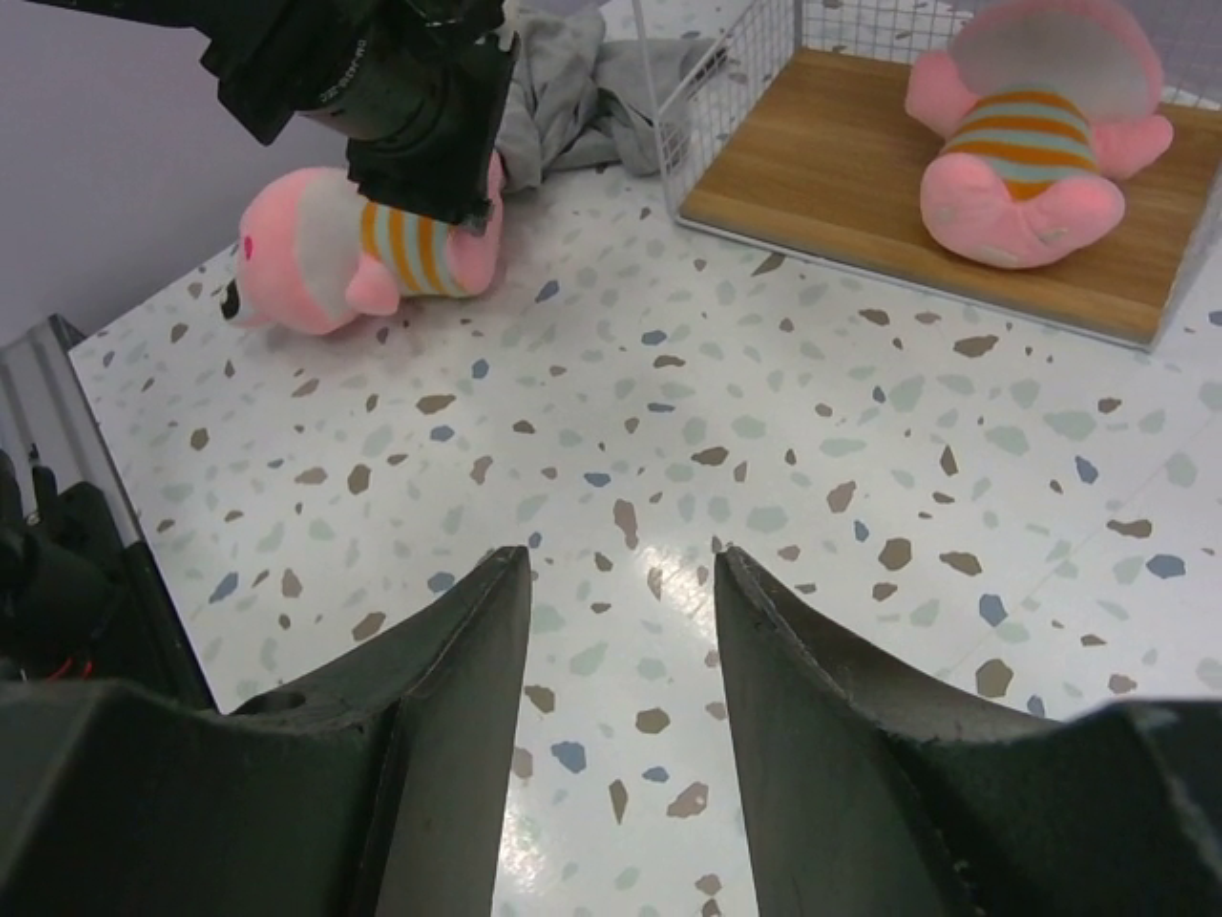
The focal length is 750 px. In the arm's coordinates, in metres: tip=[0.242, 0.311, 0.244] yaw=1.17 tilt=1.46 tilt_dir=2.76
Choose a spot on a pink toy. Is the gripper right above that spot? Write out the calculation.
Pink toy: at (1041, 96)
Going straight down, the gripper lands at: (726, 783)
Gap right in the image ≈ 0.201 m
Gap up in the image ≈ 0.318 m
Image right, in the arm's axes = (cos(yaw), sin(yaw)) = (cos(1.17), sin(1.17)) = (0.390, 0.921)
Image up, in the arm's axes = (-sin(yaw), cos(yaw)) = (-0.921, 0.390)
Move = gap right × image right + gap up × image up = 0.201 × (0.390, 0.921) + 0.318 × (-0.921, 0.390) = (-0.214, 0.309) m
Target = tip + move = (0.242, 0.311) + (-0.214, 0.309) = (0.028, 0.620) m
Distance to move = √((-0.214)² + 0.309²) = 0.376 m
Lined up (within 0.02 m)? 0.376 ≥ 0.02, so no
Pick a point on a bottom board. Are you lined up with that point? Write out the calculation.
Bottom board: at (816, 176)
Going straight down, the gripper lands at: (726, 783)
Gap right in the image ≈ 0.089 m
Gap up in the image ≈ 0.368 m
Image right, in the arm's axes = (cos(yaw), sin(yaw)) = (cos(1.17), sin(1.17)) = (0.390, 0.921)
Image up, in the arm's axes = (-sin(yaw), cos(yaw)) = (-0.921, 0.390)
Move = gap right × image right + gap up × image up = 0.089 × (0.390, 0.921) + 0.368 × (-0.921, 0.390) = (-0.304, 0.225) m
Target = tip + move = (0.242, 0.311) + (-0.304, 0.225) = (-0.062, 0.536) m
Distance to move = √((-0.304)² + 0.225²) = 0.378 m
Lined up (within 0.02 m)? 0.378 ≥ 0.02, so no
